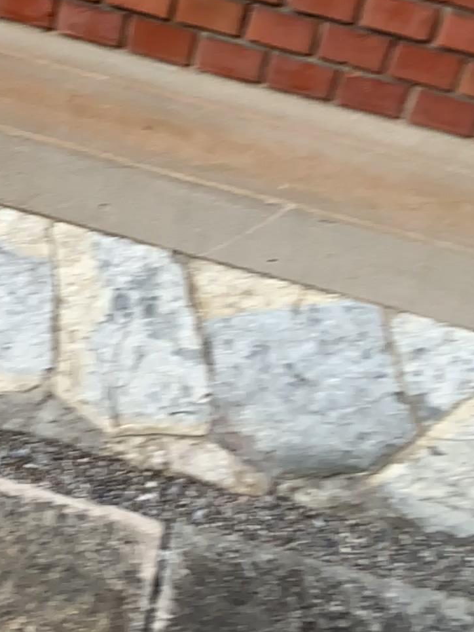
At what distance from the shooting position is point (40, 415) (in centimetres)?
210

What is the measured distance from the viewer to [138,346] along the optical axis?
1.98m

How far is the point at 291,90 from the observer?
1.76 meters

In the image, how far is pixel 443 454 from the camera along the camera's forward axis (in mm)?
2075

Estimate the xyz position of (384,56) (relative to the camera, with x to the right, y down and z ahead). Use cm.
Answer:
(25, -43, 171)

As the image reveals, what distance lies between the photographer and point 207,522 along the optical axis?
2.11m

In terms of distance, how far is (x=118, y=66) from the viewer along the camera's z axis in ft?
5.75

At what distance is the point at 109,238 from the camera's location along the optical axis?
184cm

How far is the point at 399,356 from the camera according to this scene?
6.36ft

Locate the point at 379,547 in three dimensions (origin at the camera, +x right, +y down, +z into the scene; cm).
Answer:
(29, 46, 217)

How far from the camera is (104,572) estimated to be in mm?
1953

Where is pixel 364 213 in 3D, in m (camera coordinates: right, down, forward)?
(0.22, -0.18, 1.80)
